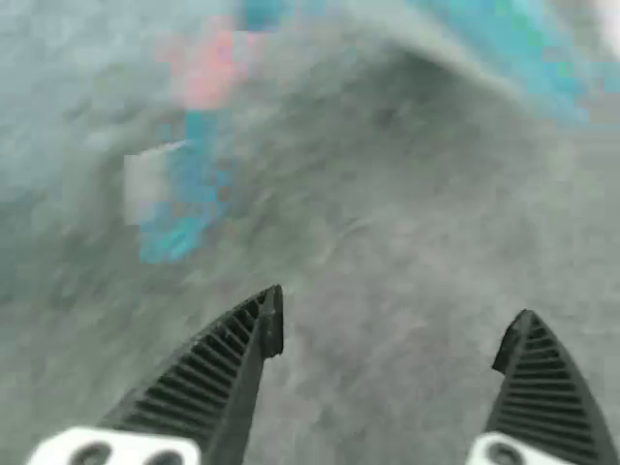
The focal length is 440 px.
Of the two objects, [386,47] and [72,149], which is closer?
[72,149]

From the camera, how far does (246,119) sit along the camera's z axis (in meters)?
0.274

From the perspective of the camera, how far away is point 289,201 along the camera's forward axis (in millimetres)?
270

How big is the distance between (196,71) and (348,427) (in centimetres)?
23.0

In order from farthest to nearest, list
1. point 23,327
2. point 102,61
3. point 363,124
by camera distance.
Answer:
point 363,124 → point 102,61 → point 23,327

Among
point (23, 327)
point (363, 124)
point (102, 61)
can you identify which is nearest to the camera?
point (23, 327)

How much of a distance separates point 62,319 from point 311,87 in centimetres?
20.0

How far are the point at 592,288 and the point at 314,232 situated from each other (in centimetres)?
21.7

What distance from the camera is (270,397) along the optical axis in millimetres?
241

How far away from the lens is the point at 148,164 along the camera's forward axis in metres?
0.250

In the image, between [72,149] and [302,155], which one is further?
[302,155]

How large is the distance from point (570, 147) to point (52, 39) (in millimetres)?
367

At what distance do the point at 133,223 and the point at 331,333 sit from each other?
129 millimetres

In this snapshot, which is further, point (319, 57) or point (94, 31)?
point (319, 57)

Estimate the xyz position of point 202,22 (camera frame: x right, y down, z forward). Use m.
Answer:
(-0.065, -0.130, 0.279)

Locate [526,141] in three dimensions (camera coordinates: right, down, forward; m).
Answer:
(0.168, -0.066, 0.336)

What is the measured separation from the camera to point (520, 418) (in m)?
0.083

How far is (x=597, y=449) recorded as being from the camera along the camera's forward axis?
7.6cm

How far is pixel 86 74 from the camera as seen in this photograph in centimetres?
25.1

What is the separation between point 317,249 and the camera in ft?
0.882

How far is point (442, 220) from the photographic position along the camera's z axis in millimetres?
300

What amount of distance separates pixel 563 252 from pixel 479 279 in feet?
0.257

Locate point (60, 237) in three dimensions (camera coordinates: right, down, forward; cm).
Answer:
(-12.7, 0.5, 22.9)
